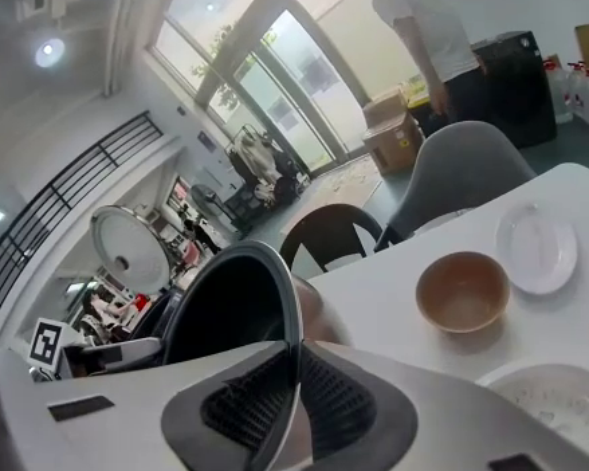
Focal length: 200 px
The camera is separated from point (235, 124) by 375cm.
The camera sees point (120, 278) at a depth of 48cm.
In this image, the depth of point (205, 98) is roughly 348cm.
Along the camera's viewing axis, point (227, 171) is 441cm out.
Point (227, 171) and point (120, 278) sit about 435cm from each other.
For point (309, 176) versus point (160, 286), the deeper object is point (309, 176).
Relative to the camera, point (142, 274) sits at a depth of 47cm.
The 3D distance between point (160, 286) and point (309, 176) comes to 373cm.
